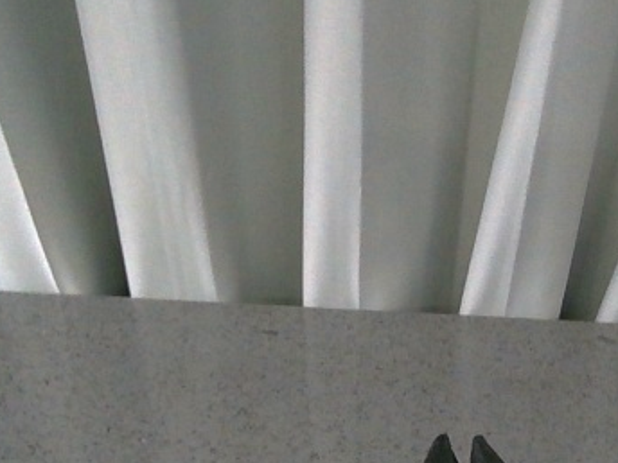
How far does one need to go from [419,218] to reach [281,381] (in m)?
0.170

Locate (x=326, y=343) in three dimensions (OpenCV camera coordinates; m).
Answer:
(0.014, 0.090, 0.573)

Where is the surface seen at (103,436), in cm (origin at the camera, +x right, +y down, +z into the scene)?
(-13.7, 13.7, 48.0)

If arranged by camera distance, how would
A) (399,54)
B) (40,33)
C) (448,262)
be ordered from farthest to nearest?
(448,262) > (40,33) > (399,54)

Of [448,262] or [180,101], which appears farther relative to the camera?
[448,262]

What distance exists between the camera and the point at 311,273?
1.978 feet

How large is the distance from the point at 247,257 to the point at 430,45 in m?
0.236

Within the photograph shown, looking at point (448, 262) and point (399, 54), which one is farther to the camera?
point (448, 262)

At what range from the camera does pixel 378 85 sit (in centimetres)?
50.6

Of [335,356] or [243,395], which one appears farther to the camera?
[335,356]

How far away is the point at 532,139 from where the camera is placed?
0.505 meters

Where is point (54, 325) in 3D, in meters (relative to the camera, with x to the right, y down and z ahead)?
(-0.207, 0.078, 0.604)

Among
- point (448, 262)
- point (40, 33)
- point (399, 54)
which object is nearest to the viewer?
point (399, 54)

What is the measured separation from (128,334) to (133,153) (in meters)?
0.146

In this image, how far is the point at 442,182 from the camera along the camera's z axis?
0.567 meters

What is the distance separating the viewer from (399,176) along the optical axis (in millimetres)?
550

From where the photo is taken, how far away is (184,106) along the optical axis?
529 mm

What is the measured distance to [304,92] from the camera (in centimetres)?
55.2

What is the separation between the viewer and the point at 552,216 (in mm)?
540

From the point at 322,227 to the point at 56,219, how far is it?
0.216 meters

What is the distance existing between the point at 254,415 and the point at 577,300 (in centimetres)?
30.1

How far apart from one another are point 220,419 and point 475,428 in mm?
176

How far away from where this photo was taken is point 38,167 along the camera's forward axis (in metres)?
0.577
